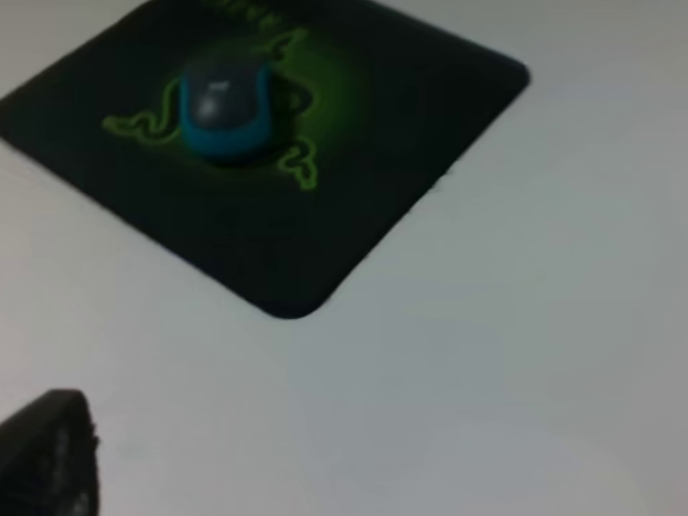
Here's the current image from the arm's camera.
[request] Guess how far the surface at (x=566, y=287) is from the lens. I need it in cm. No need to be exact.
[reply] 44 centimeters.
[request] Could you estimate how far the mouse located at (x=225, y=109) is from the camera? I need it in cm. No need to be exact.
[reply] 49 centimeters.
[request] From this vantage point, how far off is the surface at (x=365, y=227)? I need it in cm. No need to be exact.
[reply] 47 centimeters.
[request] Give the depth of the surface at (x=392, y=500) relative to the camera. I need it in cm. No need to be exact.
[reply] 37 centimeters.
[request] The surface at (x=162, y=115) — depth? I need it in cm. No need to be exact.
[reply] 54 centimeters.
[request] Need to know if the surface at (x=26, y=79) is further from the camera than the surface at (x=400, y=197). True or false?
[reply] True.
